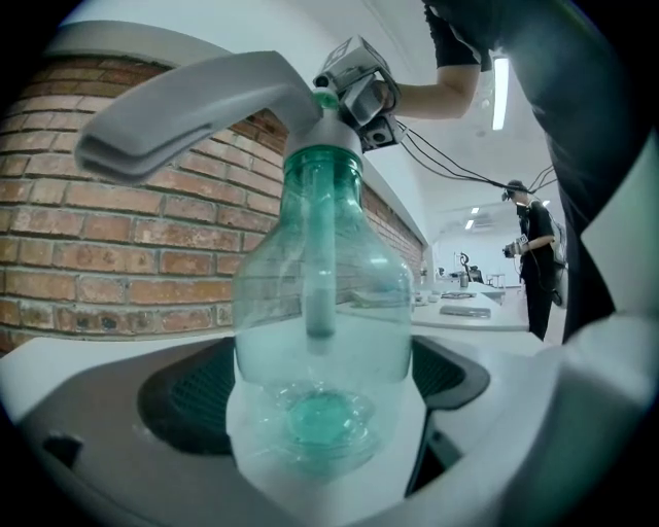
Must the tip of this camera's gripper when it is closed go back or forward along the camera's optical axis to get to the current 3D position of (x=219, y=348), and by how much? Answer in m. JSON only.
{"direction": "back", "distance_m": 0.042}

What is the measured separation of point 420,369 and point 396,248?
1410 millimetres

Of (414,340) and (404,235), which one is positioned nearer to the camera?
(414,340)

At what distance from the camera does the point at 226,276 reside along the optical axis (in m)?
0.32

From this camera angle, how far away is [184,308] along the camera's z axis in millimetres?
243

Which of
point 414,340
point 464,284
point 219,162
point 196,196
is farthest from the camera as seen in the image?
point 464,284

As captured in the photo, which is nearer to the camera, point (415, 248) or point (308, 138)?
point (308, 138)

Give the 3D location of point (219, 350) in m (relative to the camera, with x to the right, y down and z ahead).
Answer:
(-0.057, 0.046, 0.066)

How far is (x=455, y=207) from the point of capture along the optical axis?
2561 mm

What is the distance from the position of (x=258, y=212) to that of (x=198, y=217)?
0.16 metres

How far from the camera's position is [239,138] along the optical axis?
1.102 ft

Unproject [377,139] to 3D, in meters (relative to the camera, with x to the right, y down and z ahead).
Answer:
(0.070, -0.175, 0.179)

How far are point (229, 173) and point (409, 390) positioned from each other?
0.55 metres

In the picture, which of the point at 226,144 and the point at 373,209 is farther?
the point at 373,209

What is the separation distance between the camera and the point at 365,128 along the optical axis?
0.17 metres

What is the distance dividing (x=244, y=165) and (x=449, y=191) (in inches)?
121.61

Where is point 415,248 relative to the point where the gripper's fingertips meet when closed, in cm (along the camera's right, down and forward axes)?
(125.9, -26.9, 195.8)

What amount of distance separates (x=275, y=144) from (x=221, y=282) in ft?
1.51

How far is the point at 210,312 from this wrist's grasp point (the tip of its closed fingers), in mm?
318

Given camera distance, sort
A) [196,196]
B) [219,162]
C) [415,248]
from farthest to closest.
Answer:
[415,248], [219,162], [196,196]

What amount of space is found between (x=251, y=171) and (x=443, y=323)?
650mm

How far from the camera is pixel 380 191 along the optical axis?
37.20 inches

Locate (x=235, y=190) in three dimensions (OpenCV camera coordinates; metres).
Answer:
(-0.233, -0.184, 0.339)

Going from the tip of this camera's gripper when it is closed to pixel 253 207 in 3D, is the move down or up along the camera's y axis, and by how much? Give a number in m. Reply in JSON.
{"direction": "up", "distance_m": 0.203}

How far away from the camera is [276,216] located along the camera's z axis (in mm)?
431

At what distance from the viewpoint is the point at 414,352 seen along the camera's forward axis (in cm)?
7.9

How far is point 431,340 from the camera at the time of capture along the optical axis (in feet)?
0.25
